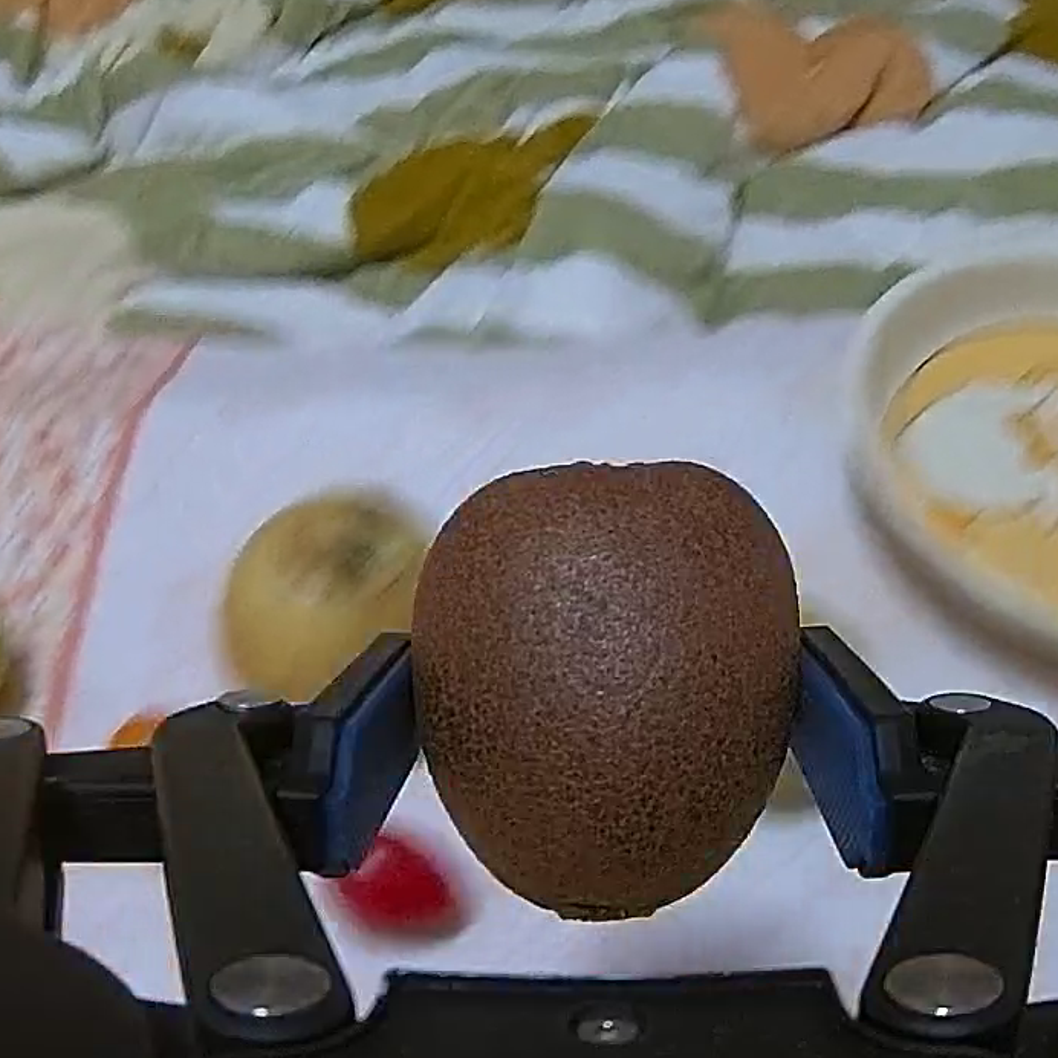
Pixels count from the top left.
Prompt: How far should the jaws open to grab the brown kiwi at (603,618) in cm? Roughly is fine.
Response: Roughly 5 cm

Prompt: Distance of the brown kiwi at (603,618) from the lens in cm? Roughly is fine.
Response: Roughly 13 cm

